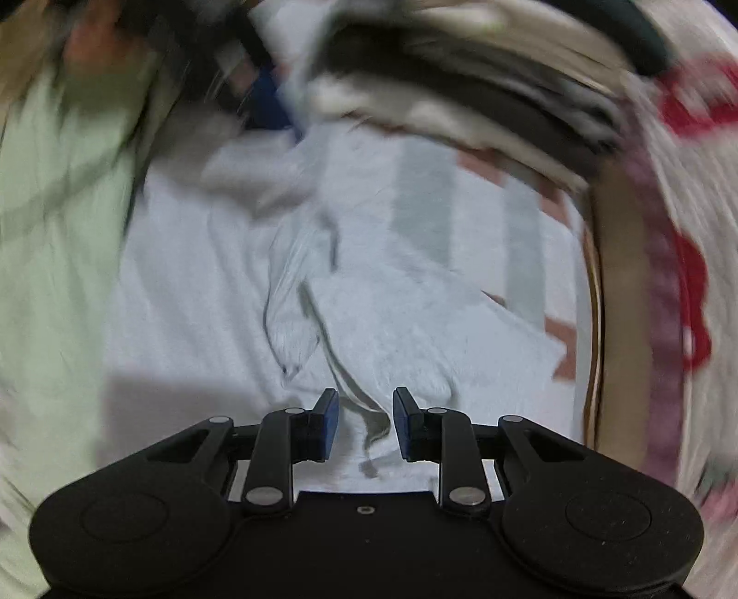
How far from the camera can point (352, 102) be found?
0.907 feet

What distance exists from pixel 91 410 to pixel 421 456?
228mm

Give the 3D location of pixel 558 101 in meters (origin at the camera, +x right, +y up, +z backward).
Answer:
(0.196, 0.221, -0.255)

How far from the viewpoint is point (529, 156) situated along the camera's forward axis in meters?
0.343

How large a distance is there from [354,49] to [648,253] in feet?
1.415

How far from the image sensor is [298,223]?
26.3cm

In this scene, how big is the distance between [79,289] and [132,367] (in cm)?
6.9

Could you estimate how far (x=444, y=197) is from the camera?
32.2 cm

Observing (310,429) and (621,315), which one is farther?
(621,315)

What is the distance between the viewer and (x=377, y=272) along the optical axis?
0.281 m

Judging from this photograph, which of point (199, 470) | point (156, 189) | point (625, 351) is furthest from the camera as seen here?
point (625, 351)

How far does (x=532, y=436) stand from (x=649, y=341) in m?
0.393

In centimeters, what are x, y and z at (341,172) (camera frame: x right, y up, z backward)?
(-2.1, 13.0, -28.4)

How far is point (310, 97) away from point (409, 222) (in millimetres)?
159

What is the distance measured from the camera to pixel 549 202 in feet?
1.289

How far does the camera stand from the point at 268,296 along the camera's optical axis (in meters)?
0.247

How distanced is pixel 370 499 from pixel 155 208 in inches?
10.24

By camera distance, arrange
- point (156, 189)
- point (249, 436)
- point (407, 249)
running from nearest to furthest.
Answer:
point (249, 436), point (156, 189), point (407, 249)

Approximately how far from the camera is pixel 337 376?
0.254 m

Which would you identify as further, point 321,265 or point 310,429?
point 321,265

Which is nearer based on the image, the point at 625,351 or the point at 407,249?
the point at 407,249

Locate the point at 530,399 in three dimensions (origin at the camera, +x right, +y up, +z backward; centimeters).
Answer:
(17.6, -8.5, -32.7)

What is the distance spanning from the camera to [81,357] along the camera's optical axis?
0.181 metres
